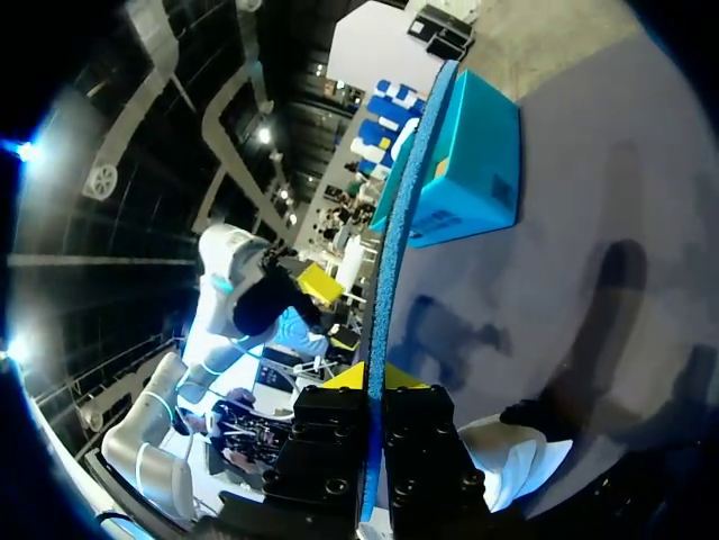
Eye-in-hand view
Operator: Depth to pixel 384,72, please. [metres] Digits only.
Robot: 4.02
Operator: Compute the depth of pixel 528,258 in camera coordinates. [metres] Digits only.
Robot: 0.27
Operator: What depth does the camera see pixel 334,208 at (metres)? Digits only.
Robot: 6.81
